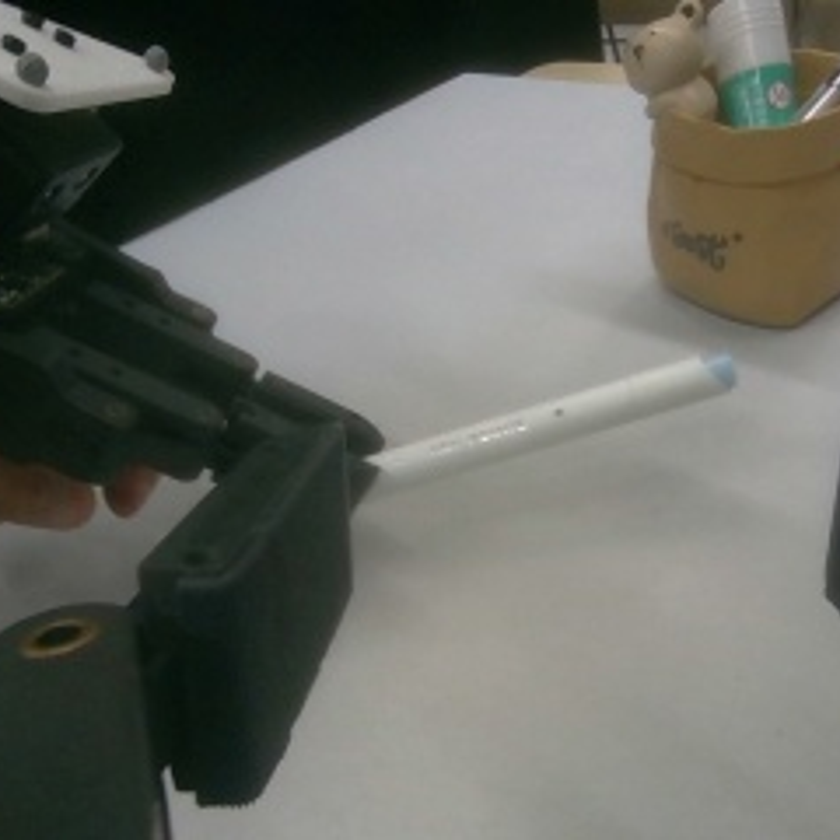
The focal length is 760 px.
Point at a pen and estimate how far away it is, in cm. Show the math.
Position in the image: (551, 421)
Edges: (363, 478), (732, 367)
Size in the image = √((732 - 363)² + (478 - 367)²) = 385 px
Physical size ≈ 11.0 cm
Distance = focal length × physical size / size in the image = 760 × 11.0 / 385 = 21.7 cm
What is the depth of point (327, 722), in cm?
19.5
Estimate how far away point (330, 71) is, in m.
1.20
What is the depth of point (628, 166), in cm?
42.7
